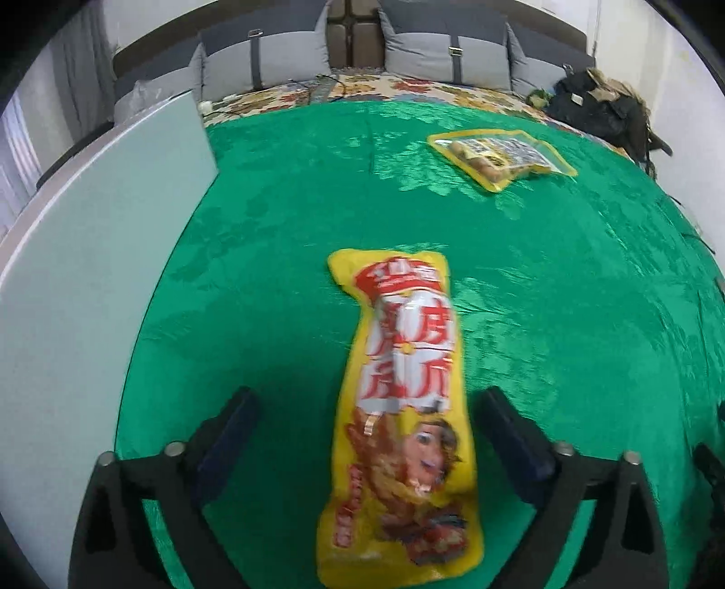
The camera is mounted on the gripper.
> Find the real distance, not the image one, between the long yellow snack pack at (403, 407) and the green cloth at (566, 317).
11.9 cm
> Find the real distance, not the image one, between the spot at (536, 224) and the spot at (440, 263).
10.6 cm
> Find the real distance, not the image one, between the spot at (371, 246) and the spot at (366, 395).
9.4 cm
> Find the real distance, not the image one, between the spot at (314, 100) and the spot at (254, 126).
43.2 cm
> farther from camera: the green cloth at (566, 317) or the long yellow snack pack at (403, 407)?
the green cloth
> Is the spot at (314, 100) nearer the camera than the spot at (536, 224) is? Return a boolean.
false
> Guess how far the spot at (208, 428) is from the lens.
7.8 cm
